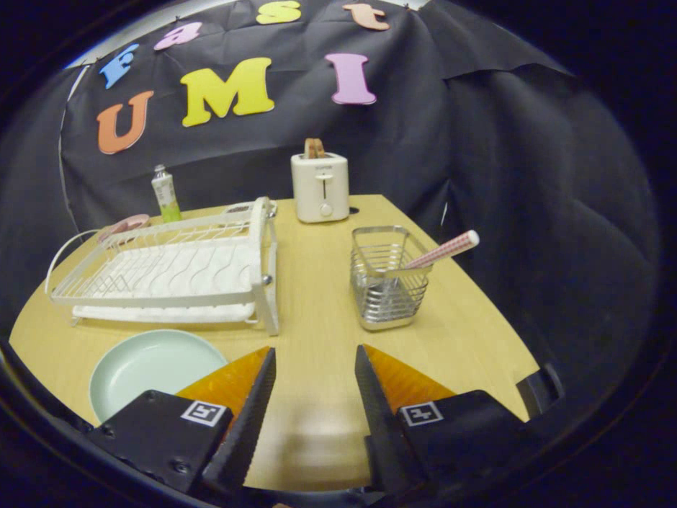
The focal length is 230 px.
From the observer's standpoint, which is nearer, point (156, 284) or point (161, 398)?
point (161, 398)

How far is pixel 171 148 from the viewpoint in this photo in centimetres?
61.1

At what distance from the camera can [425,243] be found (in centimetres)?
43.8

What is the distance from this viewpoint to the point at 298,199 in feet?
1.679

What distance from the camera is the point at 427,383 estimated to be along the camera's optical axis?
0.090 m

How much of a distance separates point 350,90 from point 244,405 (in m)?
0.955

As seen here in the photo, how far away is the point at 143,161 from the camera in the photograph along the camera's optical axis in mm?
592

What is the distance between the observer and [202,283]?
0.989ft

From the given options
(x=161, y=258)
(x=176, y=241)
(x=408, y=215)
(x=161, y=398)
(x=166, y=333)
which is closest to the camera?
(x=161, y=398)

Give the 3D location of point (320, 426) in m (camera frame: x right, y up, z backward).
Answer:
(-0.011, -0.167, -0.142)

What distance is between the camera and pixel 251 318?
25.7 centimetres

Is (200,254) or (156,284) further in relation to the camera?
(200,254)

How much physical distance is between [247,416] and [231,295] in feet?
0.538

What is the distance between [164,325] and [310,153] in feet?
1.680

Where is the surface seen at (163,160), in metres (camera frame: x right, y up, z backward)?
(-0.658, 0.424, -0.623)

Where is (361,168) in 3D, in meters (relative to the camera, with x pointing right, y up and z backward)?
(0.092, 0.367, -0.813)

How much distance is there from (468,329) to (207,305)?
30.5 cm

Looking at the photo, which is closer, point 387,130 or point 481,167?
point 481,167

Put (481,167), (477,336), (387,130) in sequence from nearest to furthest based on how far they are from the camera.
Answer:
(477,336) < (481,167) < (387,130)

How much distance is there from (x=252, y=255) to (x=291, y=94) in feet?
2.549

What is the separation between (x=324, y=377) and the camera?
0.636 ft

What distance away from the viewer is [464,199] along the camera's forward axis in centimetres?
79.9

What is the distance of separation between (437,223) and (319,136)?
650mm
